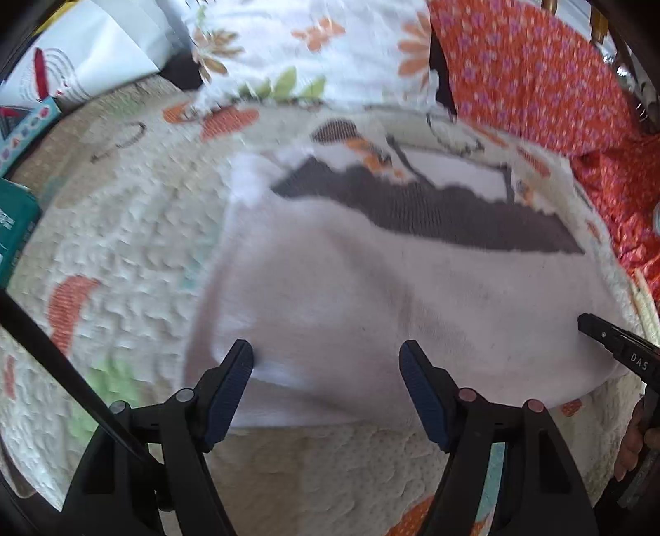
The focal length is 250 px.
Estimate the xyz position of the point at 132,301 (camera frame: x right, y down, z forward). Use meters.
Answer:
(-0.148, 0.019, 0.151)

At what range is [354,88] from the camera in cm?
30.7

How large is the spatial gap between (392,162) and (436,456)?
278 mm

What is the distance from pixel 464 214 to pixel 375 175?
0.290 ft

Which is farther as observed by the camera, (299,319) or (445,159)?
(445,159)

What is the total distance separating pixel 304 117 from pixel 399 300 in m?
0.292

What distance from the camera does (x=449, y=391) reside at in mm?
74

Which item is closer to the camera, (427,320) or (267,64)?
(427,320)

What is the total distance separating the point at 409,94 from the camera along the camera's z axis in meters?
0.324

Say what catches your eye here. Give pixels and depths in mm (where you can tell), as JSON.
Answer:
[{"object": "floral pillow", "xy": [314, 50]}, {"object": "small pale pink garment", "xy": [371, 297], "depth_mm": 150}, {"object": "orange patterned blanket", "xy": [536, 70]}, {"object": "quilted bed cover", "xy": [124, 231], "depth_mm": 181}]

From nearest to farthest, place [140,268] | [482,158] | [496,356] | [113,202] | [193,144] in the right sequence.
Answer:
[496,356] → [140,268] → [113,202] → [193,144] → [482,158]

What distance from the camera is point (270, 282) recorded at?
15.0 cm

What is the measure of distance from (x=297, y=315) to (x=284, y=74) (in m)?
0.357

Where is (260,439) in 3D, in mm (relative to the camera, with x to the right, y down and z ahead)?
(-37, 90, 116)

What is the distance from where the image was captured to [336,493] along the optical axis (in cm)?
10.3

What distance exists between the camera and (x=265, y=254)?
158 mm

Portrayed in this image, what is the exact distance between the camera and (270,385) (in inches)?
5.16

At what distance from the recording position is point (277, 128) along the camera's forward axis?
11.24 inches
